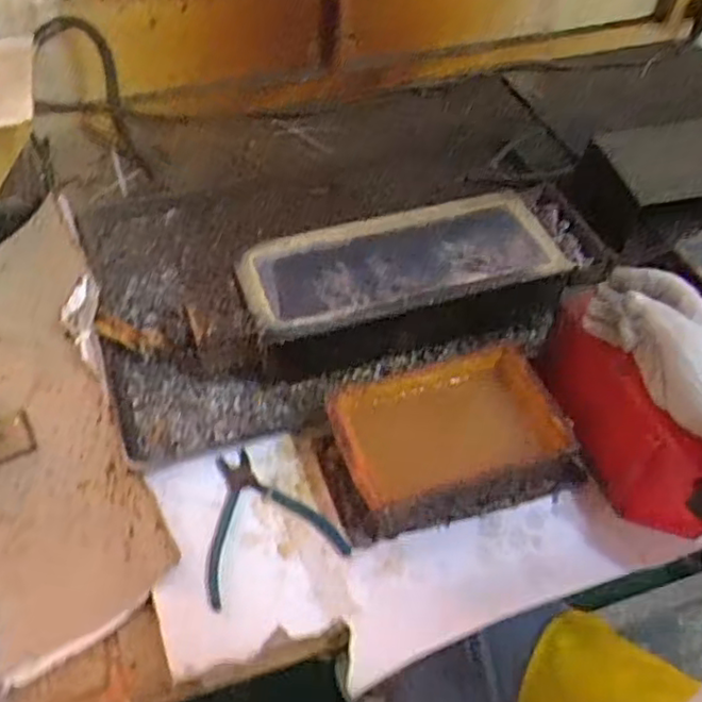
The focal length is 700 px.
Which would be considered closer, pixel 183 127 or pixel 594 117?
pixel 183 127

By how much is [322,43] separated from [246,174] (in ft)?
1.095

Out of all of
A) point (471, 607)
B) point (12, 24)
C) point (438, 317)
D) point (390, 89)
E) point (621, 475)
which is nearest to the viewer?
point (471, 607)

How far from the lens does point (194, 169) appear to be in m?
1.068

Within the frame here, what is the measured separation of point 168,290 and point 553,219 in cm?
46.7

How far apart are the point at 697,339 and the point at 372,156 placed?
754 mm

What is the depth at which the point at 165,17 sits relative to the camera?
109.7cm

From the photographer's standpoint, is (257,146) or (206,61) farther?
(206,61)

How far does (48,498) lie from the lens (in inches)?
26.28

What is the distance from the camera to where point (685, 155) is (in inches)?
36.11

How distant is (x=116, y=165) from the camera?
1.028 metres

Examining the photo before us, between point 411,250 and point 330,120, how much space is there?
43.9cm

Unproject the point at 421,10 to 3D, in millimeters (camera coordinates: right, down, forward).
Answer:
(122, -588, 1200)

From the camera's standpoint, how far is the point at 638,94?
1.218 meters

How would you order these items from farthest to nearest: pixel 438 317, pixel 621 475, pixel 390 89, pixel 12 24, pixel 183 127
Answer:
1. pixel 390 89
2. pixel 183 127
3. pixel 12 24
4. pixel 438 317
5. pixel 621 475

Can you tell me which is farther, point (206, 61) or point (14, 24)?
point (206, 61)

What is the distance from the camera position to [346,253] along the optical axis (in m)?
0.772

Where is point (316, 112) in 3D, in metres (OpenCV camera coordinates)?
(-0.055, -0.379, 1.103)

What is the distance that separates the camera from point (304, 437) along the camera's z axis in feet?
2.281

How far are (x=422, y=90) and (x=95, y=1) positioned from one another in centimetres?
53.1

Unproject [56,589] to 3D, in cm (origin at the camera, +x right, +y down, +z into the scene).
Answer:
(-28.7, 23.3, 68.0)

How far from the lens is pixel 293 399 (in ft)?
2.391

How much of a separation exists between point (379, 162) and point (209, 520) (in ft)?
2.474
